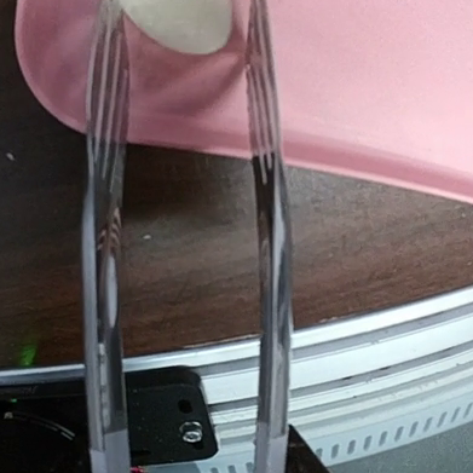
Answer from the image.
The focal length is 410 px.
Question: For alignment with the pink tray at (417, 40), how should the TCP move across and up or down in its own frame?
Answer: right by 3.2 in, then up by 4.0 in

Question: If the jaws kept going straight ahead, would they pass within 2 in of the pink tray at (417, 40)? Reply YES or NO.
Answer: NO

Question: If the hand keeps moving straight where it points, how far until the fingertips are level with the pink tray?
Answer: about 2.9 in

